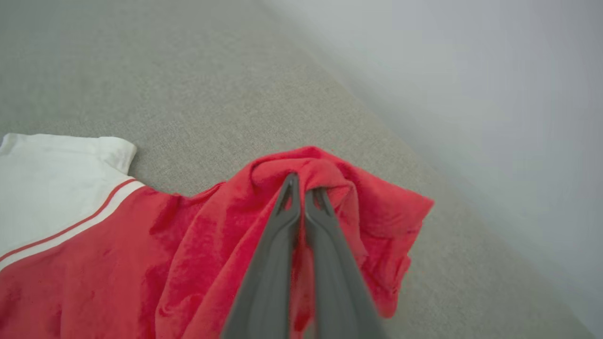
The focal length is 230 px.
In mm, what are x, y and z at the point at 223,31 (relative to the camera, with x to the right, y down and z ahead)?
(-113, -202, 337)

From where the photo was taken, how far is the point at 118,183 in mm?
199

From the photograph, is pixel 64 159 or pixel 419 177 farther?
pixel 419 177

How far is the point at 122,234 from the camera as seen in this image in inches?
7.12

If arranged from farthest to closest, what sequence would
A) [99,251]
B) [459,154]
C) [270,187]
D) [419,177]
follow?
[459,154]
[419,177]
[99,251]
[270,187]

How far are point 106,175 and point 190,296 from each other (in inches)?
5.36

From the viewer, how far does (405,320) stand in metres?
0.20

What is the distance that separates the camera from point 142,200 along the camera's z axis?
0.625 feet

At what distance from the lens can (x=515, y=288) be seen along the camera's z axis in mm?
241

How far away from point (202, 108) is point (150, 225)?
14.1 centimetres

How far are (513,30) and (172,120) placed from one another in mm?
427

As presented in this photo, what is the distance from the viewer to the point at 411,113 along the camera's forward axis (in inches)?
17.87

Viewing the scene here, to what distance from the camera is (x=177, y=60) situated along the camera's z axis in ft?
0.96

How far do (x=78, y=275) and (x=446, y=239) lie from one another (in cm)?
34.0

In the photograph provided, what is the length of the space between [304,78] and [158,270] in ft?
0.92

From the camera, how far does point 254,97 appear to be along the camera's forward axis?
286 mm

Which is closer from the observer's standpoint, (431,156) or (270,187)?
(270,187)

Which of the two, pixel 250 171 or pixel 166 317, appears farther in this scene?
pixel 166 317

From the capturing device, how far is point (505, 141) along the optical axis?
13.92 inches

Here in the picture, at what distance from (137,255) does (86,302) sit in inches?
1.82

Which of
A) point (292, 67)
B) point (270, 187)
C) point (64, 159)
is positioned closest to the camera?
point (270, 187)

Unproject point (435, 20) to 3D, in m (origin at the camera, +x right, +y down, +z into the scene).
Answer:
(0.202, -0.219, 0.334)

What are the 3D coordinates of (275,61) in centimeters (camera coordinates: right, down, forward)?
(-3.5, -15.2, 32.9)
